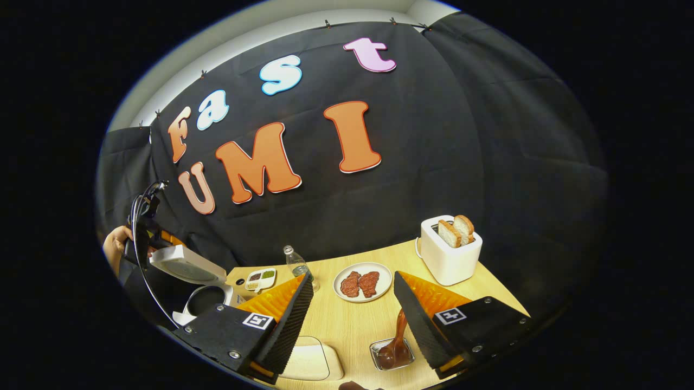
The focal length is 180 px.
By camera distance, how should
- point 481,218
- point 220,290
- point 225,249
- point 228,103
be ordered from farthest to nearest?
point 225,249 → point 481,218 → point 228,103 → point 220,290

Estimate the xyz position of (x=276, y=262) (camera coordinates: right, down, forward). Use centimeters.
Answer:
(-37.7, 39.0, 80.4)

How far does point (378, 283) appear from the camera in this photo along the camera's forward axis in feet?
1.63

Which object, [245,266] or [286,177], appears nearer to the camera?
[286,177]

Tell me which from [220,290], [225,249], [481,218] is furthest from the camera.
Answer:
[225,249]

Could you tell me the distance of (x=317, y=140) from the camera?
1.986ft

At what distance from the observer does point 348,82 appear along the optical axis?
0.53 metres

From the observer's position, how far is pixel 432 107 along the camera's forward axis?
0.55m

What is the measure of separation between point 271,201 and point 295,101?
0.48 metres

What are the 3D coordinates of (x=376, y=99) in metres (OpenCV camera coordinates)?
(0.109, -0.429, 0.555)

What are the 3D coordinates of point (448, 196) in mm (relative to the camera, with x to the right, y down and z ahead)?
(438, -6, 663)

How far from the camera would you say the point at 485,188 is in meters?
0.60

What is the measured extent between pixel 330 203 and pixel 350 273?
1.039 ft

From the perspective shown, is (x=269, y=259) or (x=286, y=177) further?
(x=269, y=259)

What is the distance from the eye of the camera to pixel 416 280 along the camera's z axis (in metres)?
0.12

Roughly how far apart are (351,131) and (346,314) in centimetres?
69.5

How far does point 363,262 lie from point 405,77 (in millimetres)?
884

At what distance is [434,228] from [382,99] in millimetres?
555

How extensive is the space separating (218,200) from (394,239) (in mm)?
870

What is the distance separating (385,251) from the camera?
0.68 m

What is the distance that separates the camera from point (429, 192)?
0.66 metres

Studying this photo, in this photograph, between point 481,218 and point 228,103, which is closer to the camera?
point 228,103

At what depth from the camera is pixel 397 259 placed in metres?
0.60
